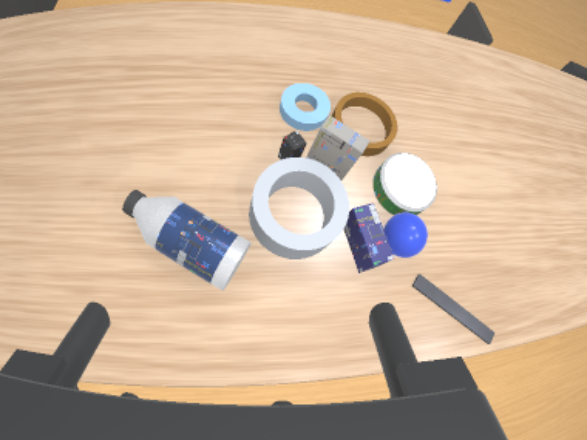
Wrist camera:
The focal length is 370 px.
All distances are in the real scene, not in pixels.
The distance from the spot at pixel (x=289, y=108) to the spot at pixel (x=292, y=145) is 0.083 meters.
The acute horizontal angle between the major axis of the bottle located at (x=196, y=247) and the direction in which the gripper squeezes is 30 deg.
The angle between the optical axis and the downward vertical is 21 deg.
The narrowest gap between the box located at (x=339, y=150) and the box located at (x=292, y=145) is 0.007 meters.
